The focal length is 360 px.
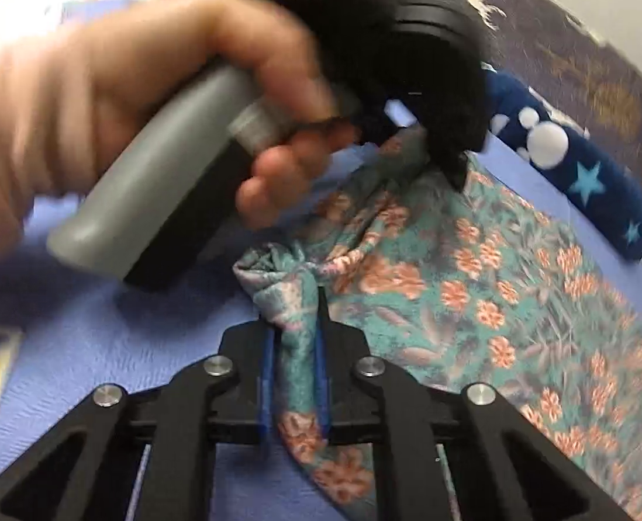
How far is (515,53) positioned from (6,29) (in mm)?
1294

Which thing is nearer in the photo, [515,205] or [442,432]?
[442,432]

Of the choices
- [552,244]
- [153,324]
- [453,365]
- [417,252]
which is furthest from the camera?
[552,244]

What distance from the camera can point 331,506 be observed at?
0.10 meters

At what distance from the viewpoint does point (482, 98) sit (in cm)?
12.0

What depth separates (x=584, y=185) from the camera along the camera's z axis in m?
0.38

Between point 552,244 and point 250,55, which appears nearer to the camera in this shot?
point 250,55

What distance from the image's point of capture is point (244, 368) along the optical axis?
0.09 meters

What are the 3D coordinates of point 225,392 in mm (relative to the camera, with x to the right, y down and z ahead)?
(-22, 32, 79)

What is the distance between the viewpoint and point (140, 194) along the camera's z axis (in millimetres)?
88

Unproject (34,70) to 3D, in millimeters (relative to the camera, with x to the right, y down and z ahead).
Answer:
(-83, -52, 69)

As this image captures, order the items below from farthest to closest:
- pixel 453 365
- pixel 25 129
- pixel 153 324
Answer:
pixel 453 365 → pixel 153 324 → pixel 25 129

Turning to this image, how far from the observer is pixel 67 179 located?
0.298 feet

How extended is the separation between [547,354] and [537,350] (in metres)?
0.01

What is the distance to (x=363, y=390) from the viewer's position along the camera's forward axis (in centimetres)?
8.2

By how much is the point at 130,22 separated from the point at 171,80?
2.3 centimetres

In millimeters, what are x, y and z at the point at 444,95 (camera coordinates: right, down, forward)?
(48, -61, 121)

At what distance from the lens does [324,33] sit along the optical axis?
10.4 centimetres

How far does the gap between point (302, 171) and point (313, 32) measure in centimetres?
4.9

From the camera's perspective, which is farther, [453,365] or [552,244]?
[552,244]

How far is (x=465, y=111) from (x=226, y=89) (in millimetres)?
93

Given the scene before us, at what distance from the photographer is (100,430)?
5.8 centimetres

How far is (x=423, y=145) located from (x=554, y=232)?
0.524ft
